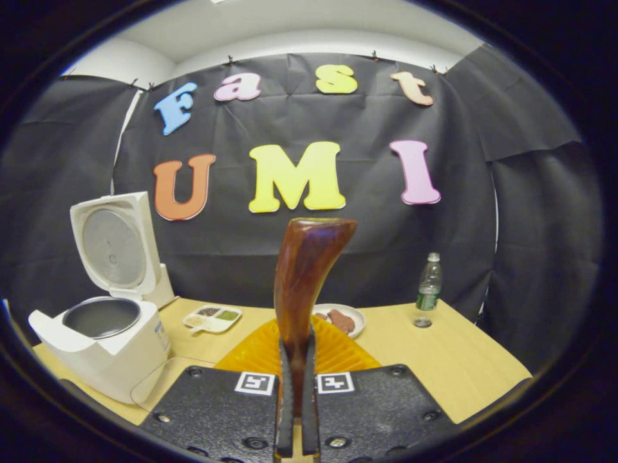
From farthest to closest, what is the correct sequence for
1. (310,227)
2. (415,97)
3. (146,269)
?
1. (415,97)
2. (146,269)
3. (310,227)

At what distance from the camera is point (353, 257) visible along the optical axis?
719mm

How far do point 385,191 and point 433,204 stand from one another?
21.3 cm

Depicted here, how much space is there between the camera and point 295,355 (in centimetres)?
9.6

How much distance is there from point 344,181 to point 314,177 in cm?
10.9

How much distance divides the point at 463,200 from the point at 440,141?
30.5 centimetres

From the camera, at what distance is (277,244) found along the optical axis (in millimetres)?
731

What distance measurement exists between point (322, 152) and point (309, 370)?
779mm

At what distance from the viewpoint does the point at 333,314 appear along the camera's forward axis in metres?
0.57

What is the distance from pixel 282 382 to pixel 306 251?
0.221ft

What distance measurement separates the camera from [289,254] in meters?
0.09

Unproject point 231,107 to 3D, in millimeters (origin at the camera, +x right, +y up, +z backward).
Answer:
(-335, 637, -717)

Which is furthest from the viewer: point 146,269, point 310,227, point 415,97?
point 415,97

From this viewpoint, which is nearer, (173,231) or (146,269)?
(146,269)

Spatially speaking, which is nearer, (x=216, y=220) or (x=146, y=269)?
(x=146, y=269)

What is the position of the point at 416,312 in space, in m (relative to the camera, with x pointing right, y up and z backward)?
(0.305, -0.253, -0.476)

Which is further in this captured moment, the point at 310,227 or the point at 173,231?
the point at 173,231

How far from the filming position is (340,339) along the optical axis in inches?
4.16

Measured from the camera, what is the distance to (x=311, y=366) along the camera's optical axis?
77 millimetres

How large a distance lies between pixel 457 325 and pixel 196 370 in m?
0.64

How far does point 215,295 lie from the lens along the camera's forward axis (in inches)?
28.62

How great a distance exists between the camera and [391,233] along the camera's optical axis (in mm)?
708

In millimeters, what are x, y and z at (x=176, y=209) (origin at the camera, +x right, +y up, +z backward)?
(-536, 106, -706)
